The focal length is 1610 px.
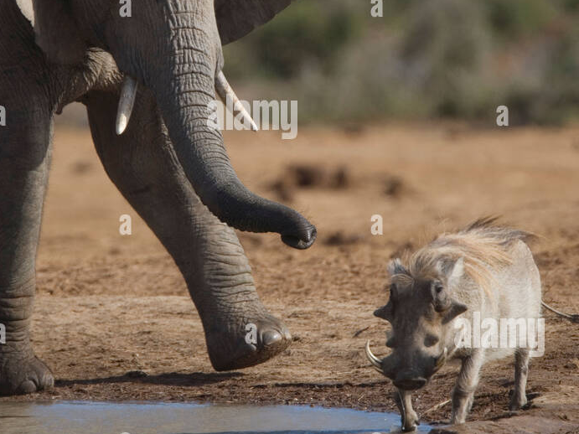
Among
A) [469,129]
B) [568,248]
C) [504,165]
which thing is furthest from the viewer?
[469,129]

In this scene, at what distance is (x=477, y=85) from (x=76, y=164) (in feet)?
20.0

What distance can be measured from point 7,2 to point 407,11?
19.9 meters

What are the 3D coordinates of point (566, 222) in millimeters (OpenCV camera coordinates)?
(2068, 39, 12108)

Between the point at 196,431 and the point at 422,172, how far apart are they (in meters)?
9.17

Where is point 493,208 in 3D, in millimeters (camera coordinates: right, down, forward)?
(1674, -73, 13275)

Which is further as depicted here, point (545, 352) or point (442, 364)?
point (545, 352)

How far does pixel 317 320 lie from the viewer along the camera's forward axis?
351 inches

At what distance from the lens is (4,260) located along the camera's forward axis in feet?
23.9

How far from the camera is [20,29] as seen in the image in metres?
7.10

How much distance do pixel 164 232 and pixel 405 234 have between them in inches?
171

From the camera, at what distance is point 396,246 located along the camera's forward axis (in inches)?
441

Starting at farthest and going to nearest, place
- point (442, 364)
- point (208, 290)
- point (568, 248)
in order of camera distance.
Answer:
point (568, 248)
point (208, 290)
point (442, 364)

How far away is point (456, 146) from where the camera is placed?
17.6 metres

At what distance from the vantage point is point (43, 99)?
7.20m

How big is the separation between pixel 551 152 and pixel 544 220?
472cm

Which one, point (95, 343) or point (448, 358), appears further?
point (95, 343)

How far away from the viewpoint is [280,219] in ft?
20.1

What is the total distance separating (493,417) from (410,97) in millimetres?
14190

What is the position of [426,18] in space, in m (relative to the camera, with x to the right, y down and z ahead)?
(2.02, -2.95, 23.86)

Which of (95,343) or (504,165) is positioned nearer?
(95,343)

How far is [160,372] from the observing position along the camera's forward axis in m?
8.02

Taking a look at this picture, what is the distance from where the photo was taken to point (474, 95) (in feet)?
66.3
